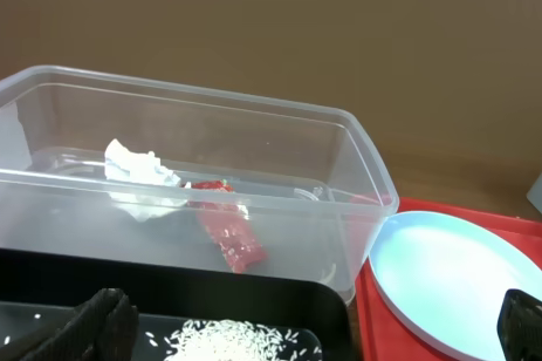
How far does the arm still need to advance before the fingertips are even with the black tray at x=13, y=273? Ignoring sideways offset, the black tray at x=13, y=273 is ahead of the fingertips along the approach axis by 4.7 in.
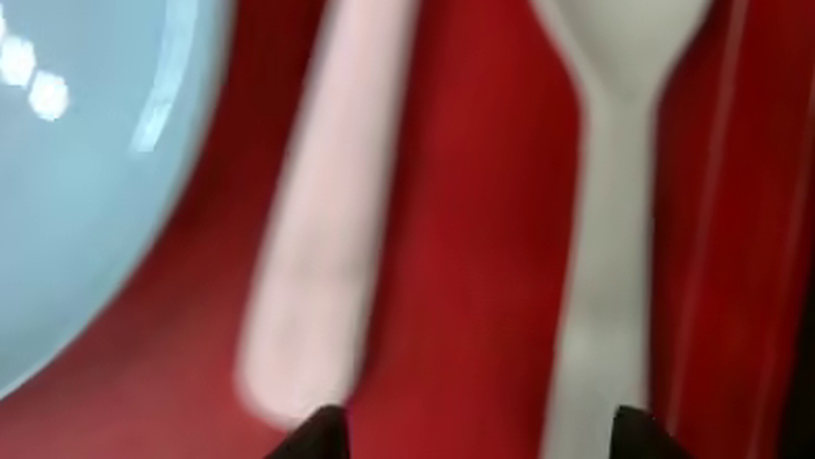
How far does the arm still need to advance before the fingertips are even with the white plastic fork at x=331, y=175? Ignoring sideways offset, the white plastic fork at x=331, y=175 is ahead of the fingertips along the approach axis by 1.7 in.
